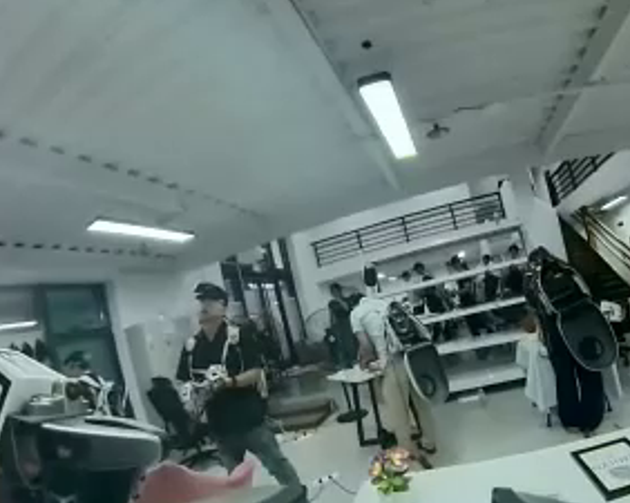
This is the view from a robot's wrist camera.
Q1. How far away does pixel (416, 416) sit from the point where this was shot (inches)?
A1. Roughly 93.3in.

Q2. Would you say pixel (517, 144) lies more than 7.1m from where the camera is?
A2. No.

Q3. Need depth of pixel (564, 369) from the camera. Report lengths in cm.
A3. Roughly 178.8cm.

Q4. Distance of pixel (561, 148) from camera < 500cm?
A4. Yes.

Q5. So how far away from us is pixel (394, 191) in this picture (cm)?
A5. Roughly 441.7cm.

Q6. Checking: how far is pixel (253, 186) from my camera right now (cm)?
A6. Roughly 394.9cm.

